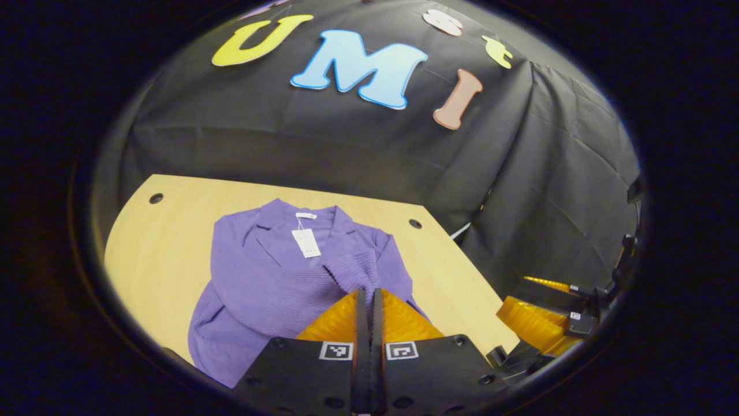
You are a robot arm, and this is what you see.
[request] Need depth of the spot at pixel x=283, y=281 from the camera.
[reply] 0.308 meters or so.
[request] Need depth of the spot at pixel x=457, y=117 from the camera.
[reply] 0.613 meters or so.
[request] Need depth of the spot at pixel x=248, y=186 from the camera.
[reply] 0.524 meters or so.
[request] Need depth of the spot at pixel x=350, y=91 from the camera.
[reply] 0.468 meters or so.
[request] Need depth of the spot at pixel x=369, y=127 from the camera.
[reply] 0.578 meters or so.
[request] Need depth of the spot at pixel x=376, y=290 from the camera.
[reply] 0.137 meters or so.
